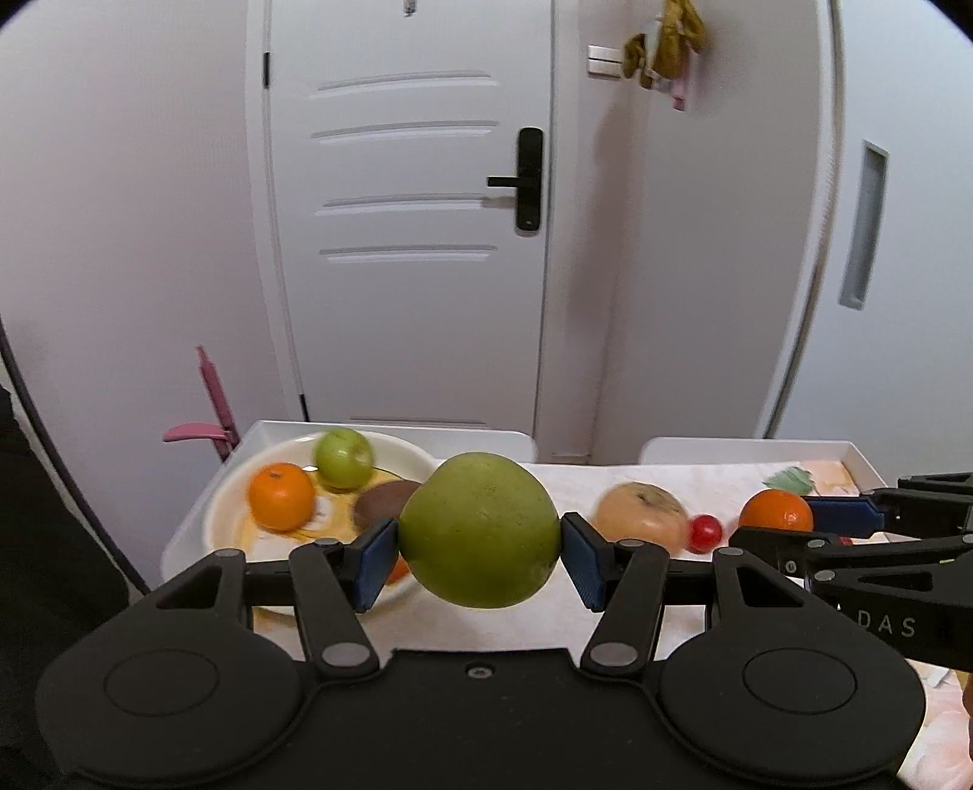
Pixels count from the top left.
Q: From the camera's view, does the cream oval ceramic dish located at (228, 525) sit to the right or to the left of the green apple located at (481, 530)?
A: left
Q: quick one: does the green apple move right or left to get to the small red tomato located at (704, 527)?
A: right
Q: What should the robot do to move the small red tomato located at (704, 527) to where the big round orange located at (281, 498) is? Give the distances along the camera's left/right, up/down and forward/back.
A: left by 33.0 centimeters, up by 2.7 centimeters, back by 0.7 centimeters
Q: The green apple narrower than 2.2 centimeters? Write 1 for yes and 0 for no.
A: 0
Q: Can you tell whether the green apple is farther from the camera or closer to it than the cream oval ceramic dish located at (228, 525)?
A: closer
